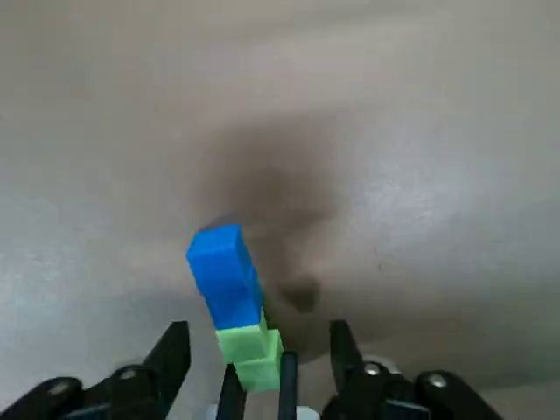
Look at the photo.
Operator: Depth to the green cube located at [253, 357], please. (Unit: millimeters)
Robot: Close to 135 millimeters.
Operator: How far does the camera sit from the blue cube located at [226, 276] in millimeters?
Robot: Its depth is about 121 millimeters.
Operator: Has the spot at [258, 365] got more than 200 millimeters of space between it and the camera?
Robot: No
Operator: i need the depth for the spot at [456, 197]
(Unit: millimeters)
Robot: Estimated at 141 millimeters.
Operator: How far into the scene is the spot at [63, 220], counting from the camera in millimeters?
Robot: About 139 millimeters.
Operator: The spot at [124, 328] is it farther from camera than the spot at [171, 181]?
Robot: Yes
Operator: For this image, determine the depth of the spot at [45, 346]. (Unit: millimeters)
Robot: I'd estimate 163 millimeters.
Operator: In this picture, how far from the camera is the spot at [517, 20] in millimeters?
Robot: Around 117 millimeters.
